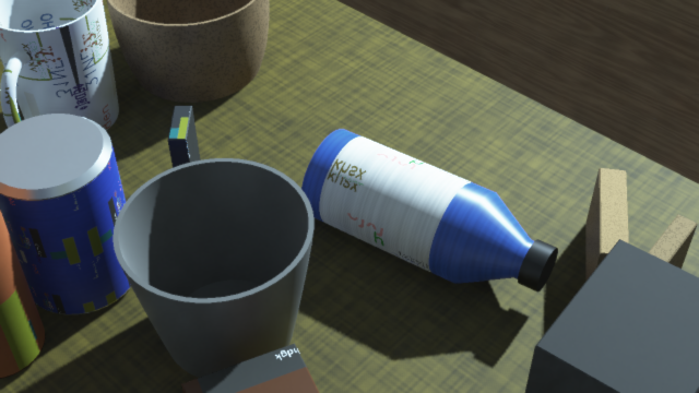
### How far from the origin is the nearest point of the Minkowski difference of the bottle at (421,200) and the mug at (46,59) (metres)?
0.186

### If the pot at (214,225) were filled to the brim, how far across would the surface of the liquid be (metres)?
0.105

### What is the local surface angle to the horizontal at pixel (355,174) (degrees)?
30

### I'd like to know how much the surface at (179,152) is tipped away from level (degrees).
90

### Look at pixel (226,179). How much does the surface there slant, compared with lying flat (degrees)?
82

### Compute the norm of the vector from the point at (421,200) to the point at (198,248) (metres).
0.143

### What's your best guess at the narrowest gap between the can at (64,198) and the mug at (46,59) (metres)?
0.066

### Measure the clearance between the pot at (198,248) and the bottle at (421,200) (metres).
0.045

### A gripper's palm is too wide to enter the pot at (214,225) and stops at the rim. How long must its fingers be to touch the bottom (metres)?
0.090

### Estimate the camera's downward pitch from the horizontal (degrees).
44

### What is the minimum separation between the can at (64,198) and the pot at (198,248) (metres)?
0.017

